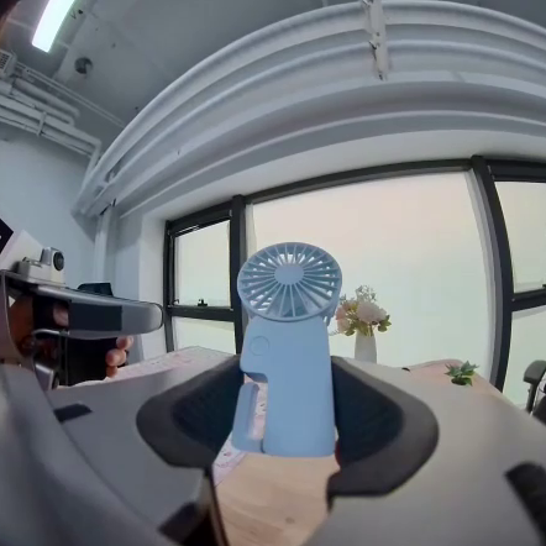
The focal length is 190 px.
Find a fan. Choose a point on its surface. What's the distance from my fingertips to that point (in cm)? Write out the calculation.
Where the fingertips would meet: pixel (275, 354), depth ≈ 10.7 cm
Fan: pixel (289, 346), depth ≈ 9.2 cm
Forward = object depth - fingertip depth = 9.2 - 10.7 = -1.5 cm
Right of the fingertips ≈ 0.9 cm
Down from the fingertips ≈ -1.2 cm
Straight-line distance = √(forward² + right² + down²) = √((-1.5)² + 0.9² + (-1.2)²) = 2.1 cm
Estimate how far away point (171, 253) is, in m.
1.70
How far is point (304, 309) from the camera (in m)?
0.10
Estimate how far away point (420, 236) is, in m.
0.95
